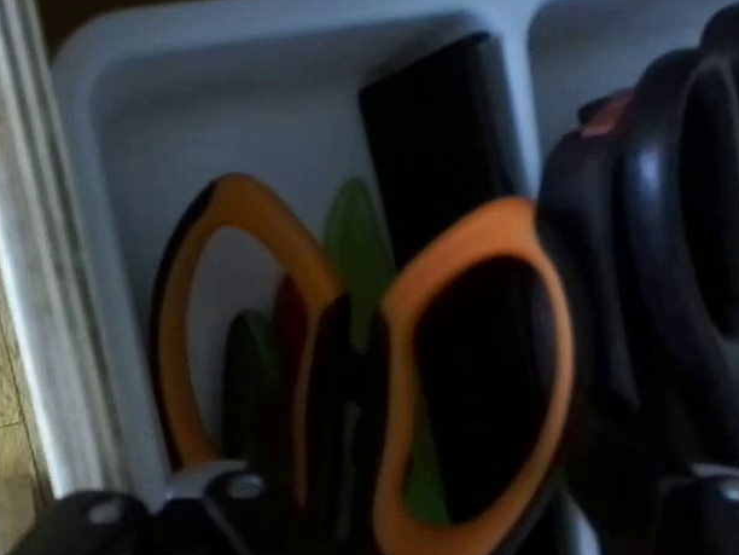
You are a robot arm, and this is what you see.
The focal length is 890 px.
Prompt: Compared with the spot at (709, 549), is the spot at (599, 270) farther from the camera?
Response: yes

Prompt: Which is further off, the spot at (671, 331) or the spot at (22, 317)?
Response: the spot at (671, 331)

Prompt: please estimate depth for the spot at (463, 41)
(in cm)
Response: around 19.4 cm

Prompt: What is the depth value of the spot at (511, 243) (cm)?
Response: around 17.6 cm

